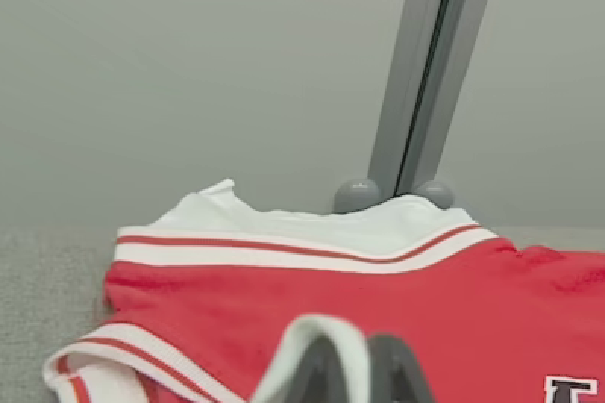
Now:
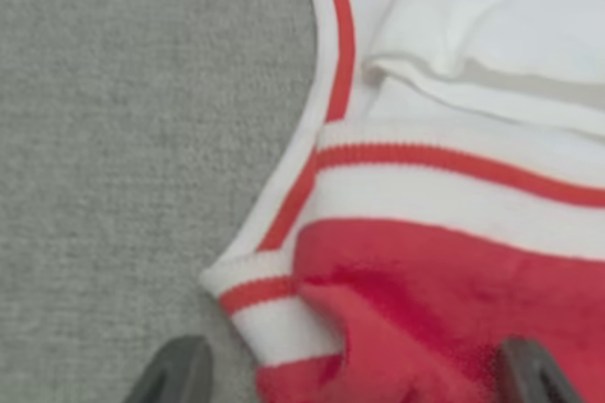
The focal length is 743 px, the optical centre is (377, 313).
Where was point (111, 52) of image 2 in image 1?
out of view
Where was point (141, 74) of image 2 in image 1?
out of view
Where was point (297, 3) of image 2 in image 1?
out of view
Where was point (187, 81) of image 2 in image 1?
out of view
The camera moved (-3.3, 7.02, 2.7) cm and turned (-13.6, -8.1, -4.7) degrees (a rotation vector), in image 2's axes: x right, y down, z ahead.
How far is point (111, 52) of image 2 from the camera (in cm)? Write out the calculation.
In image 1: out of view, so can't triangulate
Estimated depth ≈ 14.2 cm
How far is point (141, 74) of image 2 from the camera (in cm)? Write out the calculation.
In image 1: out of view, so can't triangulate
Estimated depth ≈ 13.9 cm
